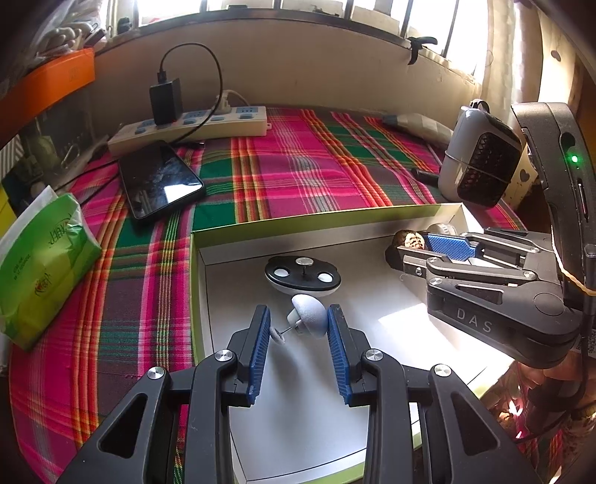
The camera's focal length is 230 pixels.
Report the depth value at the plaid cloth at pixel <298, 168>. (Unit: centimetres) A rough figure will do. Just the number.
24
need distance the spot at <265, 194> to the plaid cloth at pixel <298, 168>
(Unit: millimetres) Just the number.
61
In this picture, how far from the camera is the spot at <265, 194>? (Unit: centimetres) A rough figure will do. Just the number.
21
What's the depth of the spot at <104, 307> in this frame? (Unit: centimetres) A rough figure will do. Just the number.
12
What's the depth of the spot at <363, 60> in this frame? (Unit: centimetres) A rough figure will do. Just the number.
34
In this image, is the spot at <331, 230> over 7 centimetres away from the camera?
yes
